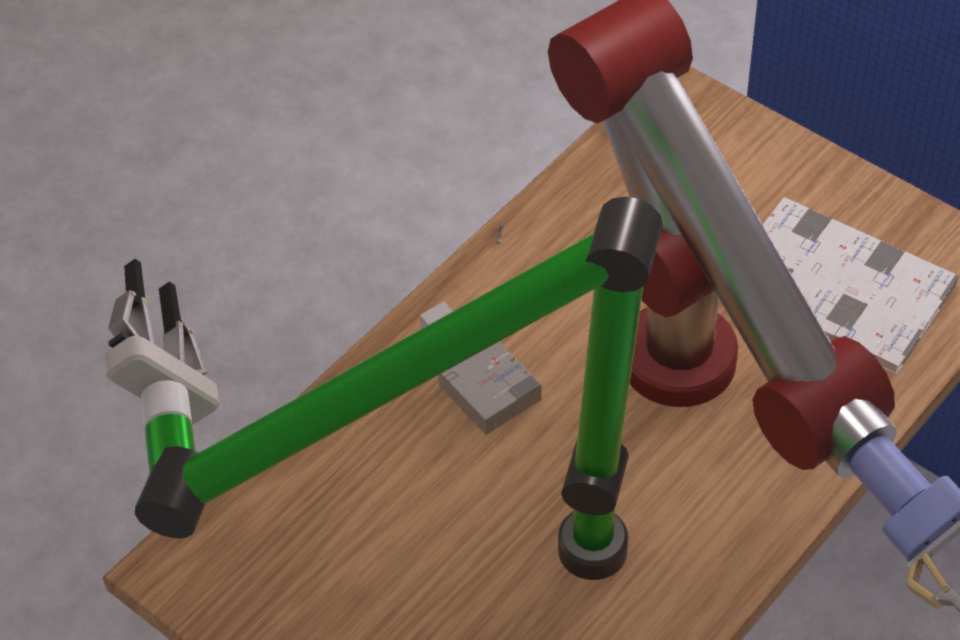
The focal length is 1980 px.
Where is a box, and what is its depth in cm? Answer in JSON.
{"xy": [491, 387], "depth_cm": 213.4}
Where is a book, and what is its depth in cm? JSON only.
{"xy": [859, 282], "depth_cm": 222.7}
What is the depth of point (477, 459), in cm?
211.1
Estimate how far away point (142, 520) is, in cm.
169.0
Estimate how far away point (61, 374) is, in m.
3.24
